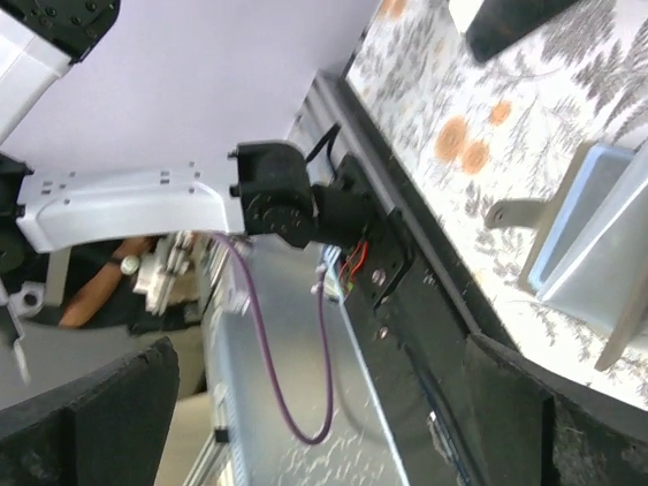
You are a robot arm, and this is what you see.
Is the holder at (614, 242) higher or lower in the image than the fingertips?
Higher.
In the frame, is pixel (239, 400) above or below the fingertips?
Below.
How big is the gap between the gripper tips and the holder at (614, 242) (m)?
0.178 m.
